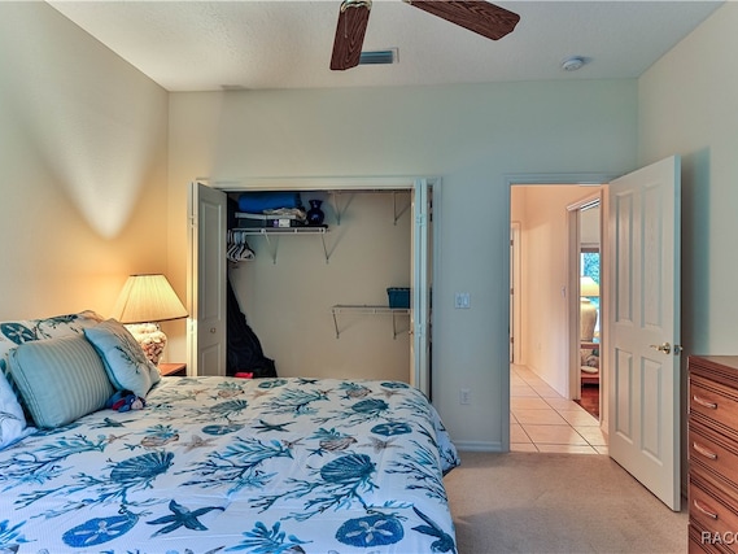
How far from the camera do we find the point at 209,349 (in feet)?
10.2

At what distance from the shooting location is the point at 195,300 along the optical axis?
2.91 m

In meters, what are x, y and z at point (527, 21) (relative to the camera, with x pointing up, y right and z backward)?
(1.43, 0.89, -2.24)

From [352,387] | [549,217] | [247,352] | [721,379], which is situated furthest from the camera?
[549,217]

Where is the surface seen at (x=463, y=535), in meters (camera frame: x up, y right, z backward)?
(-1.30, 0.48, -2.04)

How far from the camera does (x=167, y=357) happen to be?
3.33 meters

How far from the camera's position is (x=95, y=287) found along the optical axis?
2564mm

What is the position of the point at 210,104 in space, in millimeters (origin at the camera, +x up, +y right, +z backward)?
(1364, -1246, -3258)

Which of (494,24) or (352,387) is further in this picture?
(352,387)

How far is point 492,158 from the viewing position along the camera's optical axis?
3.04 m

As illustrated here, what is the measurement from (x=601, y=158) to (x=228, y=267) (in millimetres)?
3364

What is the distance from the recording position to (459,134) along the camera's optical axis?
10.1 feet

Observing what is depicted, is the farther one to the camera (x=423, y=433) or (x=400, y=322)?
(x=400, y=322)

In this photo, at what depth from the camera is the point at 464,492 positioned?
244 centimetres

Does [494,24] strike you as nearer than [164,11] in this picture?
Yes

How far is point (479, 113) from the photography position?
3.05m

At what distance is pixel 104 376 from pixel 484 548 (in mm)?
1933

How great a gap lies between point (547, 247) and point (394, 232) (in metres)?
2.18

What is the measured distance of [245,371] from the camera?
12.5 ft

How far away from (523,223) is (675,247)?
3751 mm

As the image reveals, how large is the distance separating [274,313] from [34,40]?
8.51 feet

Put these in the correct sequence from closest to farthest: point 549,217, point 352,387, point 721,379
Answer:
1. point 721,379
2. point 352,387
3. point 549,217

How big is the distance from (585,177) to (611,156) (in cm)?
24
